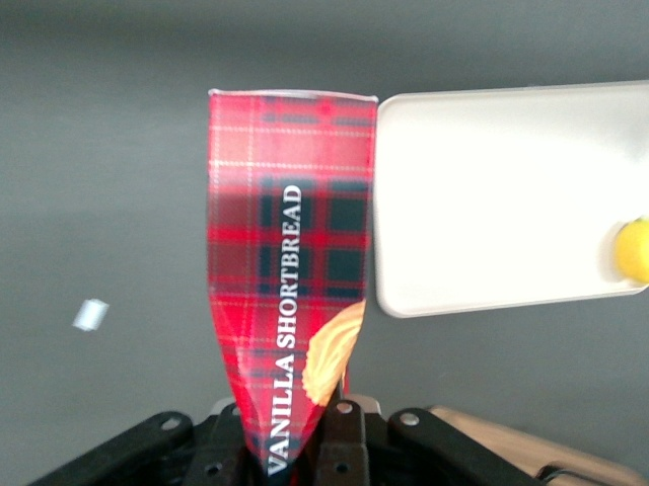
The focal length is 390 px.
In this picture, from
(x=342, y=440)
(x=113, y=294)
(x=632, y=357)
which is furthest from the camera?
(x=632, y=357)

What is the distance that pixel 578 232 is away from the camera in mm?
509

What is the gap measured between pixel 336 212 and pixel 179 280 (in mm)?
416

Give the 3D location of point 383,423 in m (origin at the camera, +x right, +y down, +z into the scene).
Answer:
(0.017, 0.052, 0.116)

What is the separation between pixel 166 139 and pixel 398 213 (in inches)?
11.04

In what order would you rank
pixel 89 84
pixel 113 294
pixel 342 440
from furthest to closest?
pixel 113 294 → pixel 89 84 → pixel 342 440

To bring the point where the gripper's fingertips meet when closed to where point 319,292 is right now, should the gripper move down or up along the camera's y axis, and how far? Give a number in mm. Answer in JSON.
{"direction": "up", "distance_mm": 42}

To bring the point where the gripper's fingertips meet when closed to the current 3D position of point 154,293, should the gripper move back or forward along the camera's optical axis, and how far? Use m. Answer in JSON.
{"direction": "forward", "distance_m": 0.304}

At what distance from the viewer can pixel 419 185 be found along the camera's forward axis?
1.563 ft

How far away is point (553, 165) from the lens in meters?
0.489

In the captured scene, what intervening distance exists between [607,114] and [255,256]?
0.560m

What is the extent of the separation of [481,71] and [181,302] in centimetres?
45.0

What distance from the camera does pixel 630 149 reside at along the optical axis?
1.628ft

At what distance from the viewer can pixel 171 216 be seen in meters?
0.454

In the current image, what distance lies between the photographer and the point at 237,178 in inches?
3.65

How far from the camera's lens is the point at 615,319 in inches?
21.26

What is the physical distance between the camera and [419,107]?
0.460m

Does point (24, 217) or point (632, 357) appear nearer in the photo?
point (24, 217)

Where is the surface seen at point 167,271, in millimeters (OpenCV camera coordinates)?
(-189, 28, 465)

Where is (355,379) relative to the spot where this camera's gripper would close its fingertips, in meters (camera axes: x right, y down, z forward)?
(0.049, 0.120, 0.352)

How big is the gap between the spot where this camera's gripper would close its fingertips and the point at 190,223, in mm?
339

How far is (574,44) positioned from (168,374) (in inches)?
24.96

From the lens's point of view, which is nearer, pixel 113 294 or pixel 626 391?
pixel 113 294

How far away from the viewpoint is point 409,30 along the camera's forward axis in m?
0.444

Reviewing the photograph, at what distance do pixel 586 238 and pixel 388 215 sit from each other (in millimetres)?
268

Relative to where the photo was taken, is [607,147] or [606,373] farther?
[606,373]

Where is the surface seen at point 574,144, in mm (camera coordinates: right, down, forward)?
(308, -130, 487)
